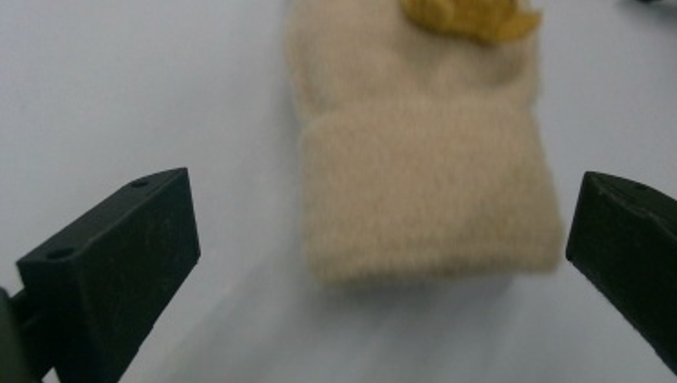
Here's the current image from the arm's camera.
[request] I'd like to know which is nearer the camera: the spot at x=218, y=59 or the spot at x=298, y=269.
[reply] The spot at x=298, y=269.
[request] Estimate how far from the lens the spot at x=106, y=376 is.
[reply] Roughly 6.3 cm.
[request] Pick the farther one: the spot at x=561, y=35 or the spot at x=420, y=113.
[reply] The spot at x=561, y=35.
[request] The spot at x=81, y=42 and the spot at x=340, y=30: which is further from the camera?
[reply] The spot at x=81, y=42.
